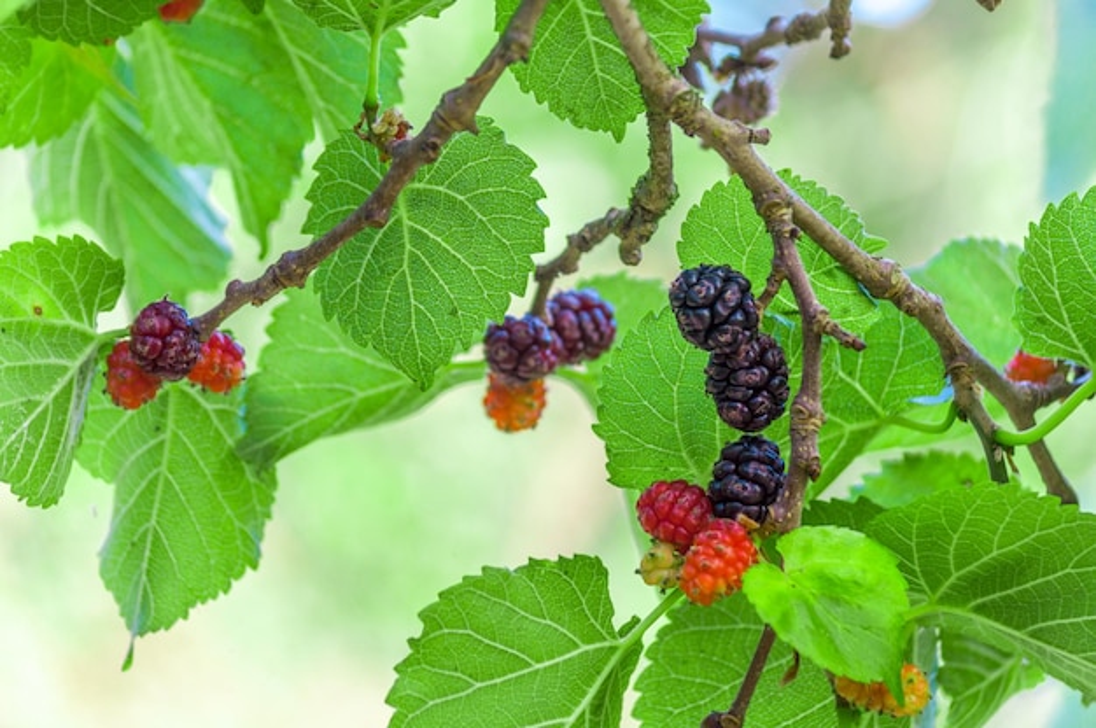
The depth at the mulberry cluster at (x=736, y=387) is 0.355 m.
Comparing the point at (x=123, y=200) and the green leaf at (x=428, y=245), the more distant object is the point at (x=123, y=200).
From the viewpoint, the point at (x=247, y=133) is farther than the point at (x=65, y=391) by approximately 0.097 m.
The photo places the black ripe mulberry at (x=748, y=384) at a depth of 0.354 m.
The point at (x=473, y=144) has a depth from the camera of 0.381 m.
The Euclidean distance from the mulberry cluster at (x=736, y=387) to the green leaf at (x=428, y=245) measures 0.069 m.
